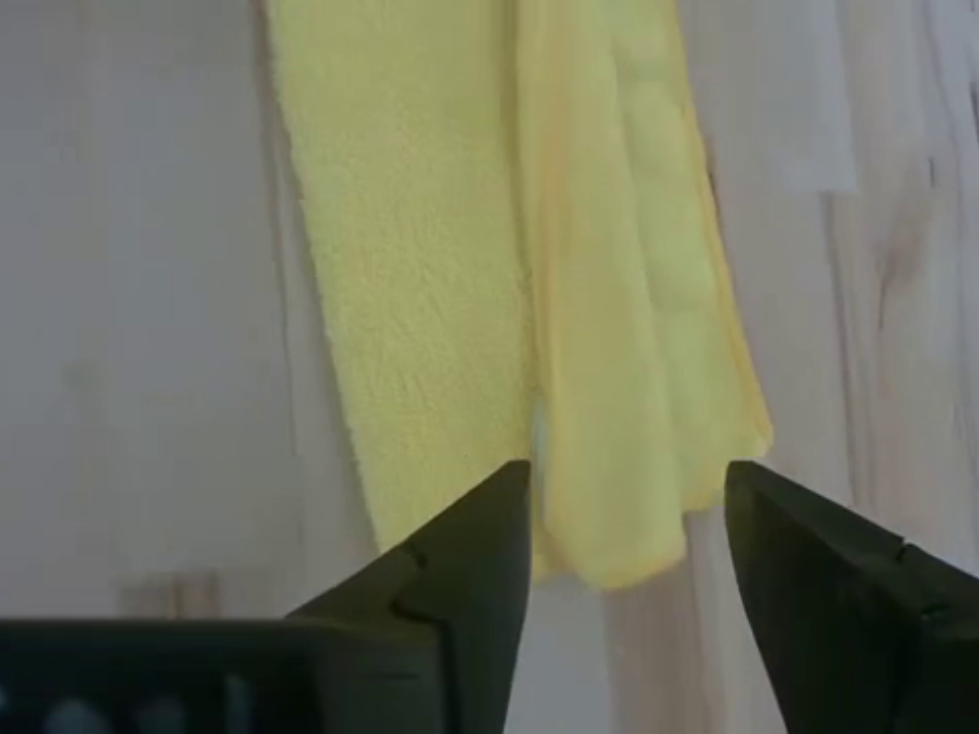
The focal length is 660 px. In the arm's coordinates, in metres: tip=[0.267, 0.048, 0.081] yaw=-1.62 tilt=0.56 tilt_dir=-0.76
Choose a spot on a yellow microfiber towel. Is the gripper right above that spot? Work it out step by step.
Yellow microfiber towel: pixel (498, 155)
Going straight down, the gripper lands at: (480, 445)
Gap right in the picture: about 0.005 m
Gap up in the picture: about 0.091 m
Picture right, in the arm's axes = (cos(yaw), sin(yaw)) = (cos(-1.62), sin(-1.62)) = (-0.049, -0.999)
Picture up, in the arm's axes = (-sin(yaw), cos(yaw)) = (0.999, -0.049)
Move = gap right * picture right + gap up * picture up = 0.005 * (-0.049, -0.999) + 0.091 * (0.999, -0.049) = (0.091, -0.009) m
Goal = tip + move = (0.267, 0.048) + (0.091, -0.009) = (0.358, 0.039) m
Distance to move = sqrt(0.091^2 + (-0.009)^2) = 0.091 m
Lined up (within 0.02 m)? 0.091 >= 0.02, so no
